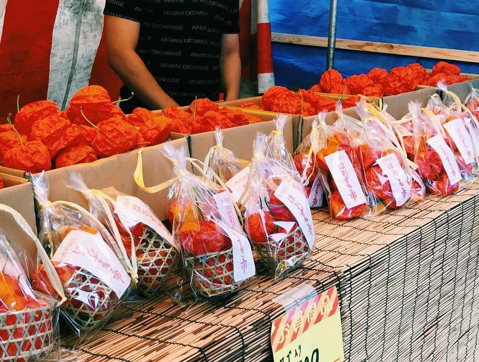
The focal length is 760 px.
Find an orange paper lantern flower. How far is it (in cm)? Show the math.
Pixel: (92, 106)
Edges: (68, 107), (119, 107)
Span in the image = 119 - 68 = 51 px
Physical span ≈ 8.4 cm
Distance = focal length × physical span / span in the image = 760 × 8.4 / 51 = 125.2 cm
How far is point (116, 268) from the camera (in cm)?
102.1
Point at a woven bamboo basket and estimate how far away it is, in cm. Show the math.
Pixel: (153, 262)
Edges: (150, 296), (155, 231)
Span in the image = √((155 - 150)² + (296 - 231)²) = 65 px
Physical span ≈ 9.3 cm
Distance = focal length × physical span / span in the image = 760 × 9.3 / 65 = 108.7 cm
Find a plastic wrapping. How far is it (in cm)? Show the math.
Pixel: (79, 261)
Edges: (43, 173), (102, 325)
Span in the image = √((102 - 43)² + (325 - 173)²) = 163 px
Physical span ≈ 21.8 cm
Distance = focal length × physical span / span in the image = 760 × 21.8 / 163 = 101.6 cm
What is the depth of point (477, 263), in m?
1.617
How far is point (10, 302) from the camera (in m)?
0.936
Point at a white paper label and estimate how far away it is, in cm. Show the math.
Pixel: (235, 238)
Edges: (220, 192), (247, 277)
Span in the image = √((247 - 220)² + (277 - 192)²) = 89 px
Physical span ≈ 12.8 cm
Distance = focal length × physical span / span in the image = 760 × 12.8 / 89 = 109.3 cm
